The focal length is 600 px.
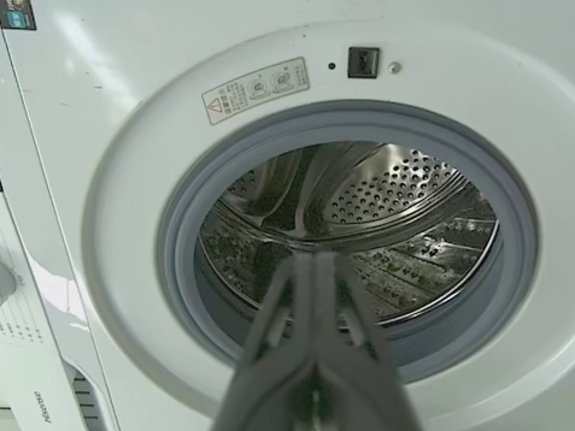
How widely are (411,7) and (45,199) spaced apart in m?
0.316

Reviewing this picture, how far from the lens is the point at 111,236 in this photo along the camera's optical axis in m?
0.520

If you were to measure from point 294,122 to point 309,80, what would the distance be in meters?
0.035

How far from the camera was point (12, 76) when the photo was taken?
42.6cm

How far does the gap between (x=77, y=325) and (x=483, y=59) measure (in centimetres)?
42.9

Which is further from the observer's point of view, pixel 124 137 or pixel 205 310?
pixel 205 310

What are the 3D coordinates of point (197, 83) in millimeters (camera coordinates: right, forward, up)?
(-66, 436, 95)

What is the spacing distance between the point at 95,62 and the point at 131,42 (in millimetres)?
31

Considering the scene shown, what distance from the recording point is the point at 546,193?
19.06 inches

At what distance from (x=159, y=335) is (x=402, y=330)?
26.3 centimetres

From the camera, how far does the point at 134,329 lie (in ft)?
1.923

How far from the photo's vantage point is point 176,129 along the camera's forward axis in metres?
0.461

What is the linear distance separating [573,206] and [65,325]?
1.547 feet

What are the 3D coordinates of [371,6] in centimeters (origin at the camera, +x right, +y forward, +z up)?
(5.3, 38.4, 13.3)

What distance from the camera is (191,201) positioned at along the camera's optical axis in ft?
1.632

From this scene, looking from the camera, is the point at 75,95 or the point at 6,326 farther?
the point at 6,326

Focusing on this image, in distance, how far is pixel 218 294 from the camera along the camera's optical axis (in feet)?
1.984

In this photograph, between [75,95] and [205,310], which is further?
[205,310]

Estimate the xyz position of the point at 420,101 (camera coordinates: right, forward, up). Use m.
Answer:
(0.097, 0.443, 0.084)

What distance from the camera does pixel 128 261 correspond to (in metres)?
0.537

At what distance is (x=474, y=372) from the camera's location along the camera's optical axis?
616 millimetres
